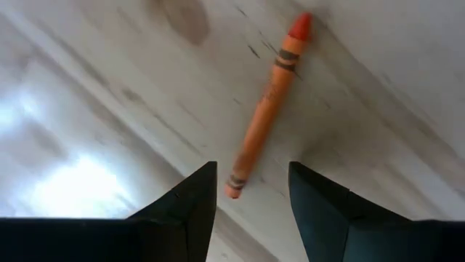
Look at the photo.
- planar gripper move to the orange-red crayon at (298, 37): Right: 1 cm, then up: 6 cm.
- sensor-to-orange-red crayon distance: 9 cm.
